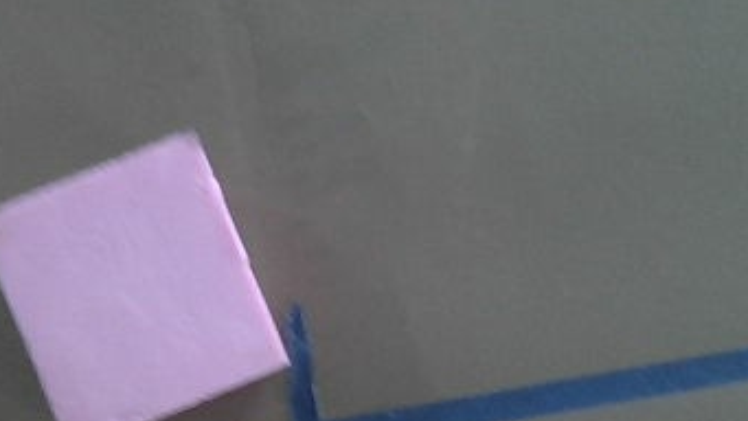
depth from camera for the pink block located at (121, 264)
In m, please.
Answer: 0.258 meters
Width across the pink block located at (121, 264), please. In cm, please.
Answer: 6.0 centimeters
